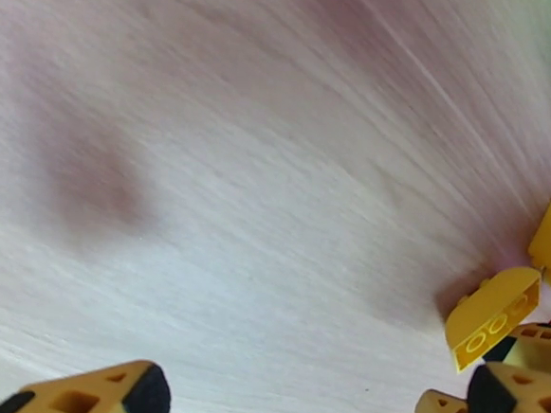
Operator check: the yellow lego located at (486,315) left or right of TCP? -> right
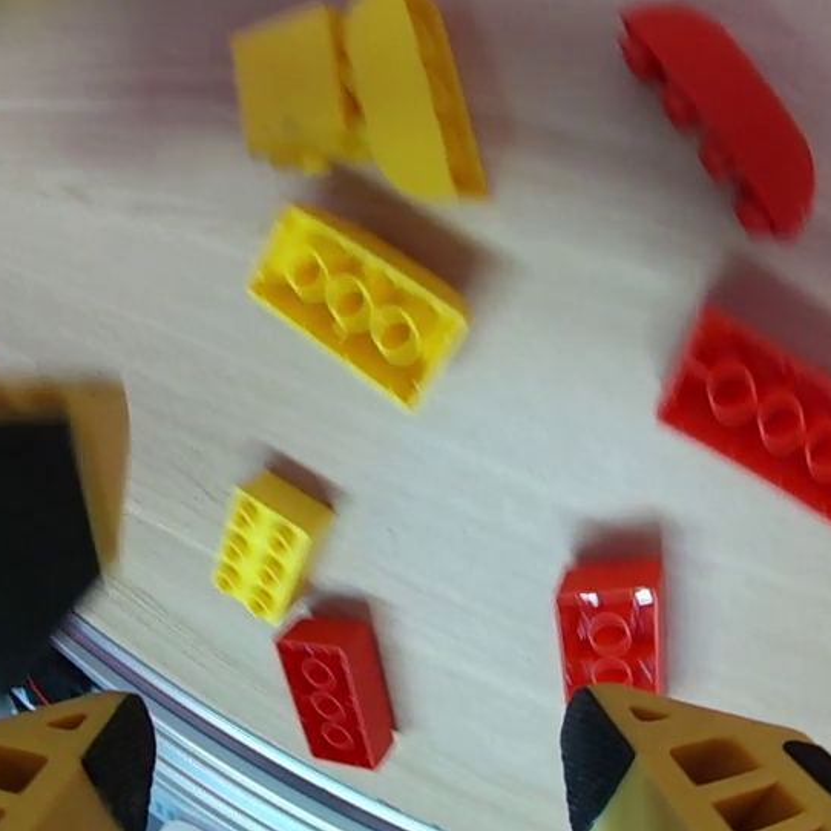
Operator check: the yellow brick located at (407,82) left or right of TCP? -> right
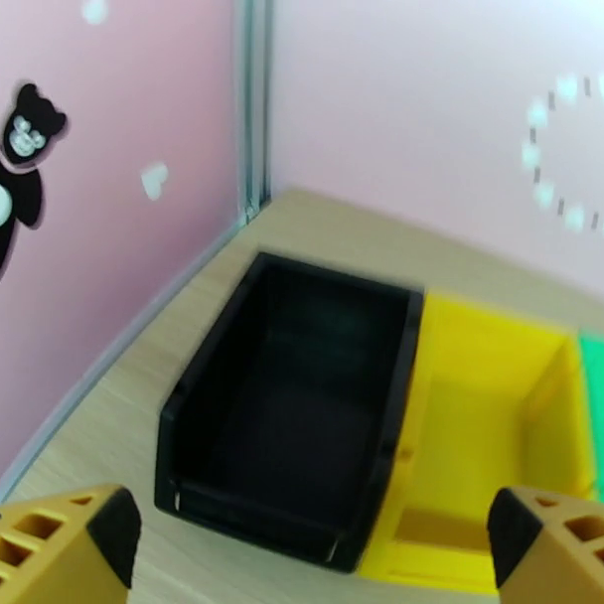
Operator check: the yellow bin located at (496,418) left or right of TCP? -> right
